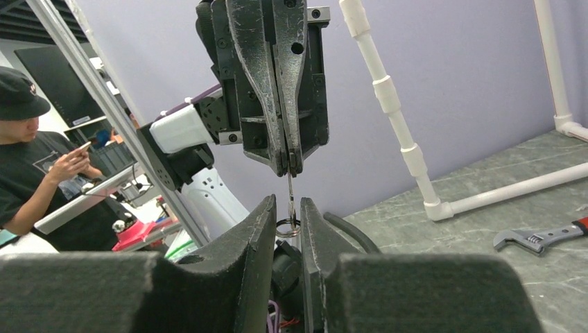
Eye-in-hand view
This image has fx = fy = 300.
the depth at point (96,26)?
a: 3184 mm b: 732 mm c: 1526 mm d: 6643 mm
b
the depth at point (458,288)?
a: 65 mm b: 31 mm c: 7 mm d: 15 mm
b
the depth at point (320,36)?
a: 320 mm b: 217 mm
b
